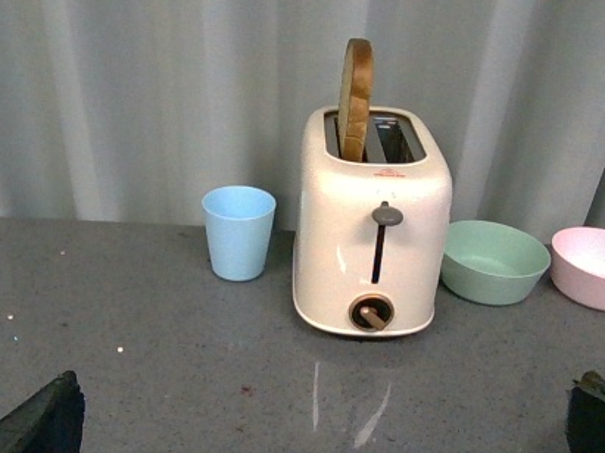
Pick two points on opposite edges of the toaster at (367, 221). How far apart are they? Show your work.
True size ≈ 12.7 cm
Edges: (299, 216), (446, 227)
Size in the image = √((446 - 299)² + (227 - 216)²) = 147 px
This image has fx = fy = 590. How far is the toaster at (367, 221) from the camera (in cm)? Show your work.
Distance from the camera = focal length · true size / size in the image = 590 · 12.7 / 147 = 51.0 cm
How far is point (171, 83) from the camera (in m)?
0.67
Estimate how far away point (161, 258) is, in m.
0.69
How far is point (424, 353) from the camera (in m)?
0.56
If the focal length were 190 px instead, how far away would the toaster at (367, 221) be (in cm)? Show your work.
Distance from the camera = focal length · true size / size in the image = 190 · 12.7 / 147 = 16.4 cm
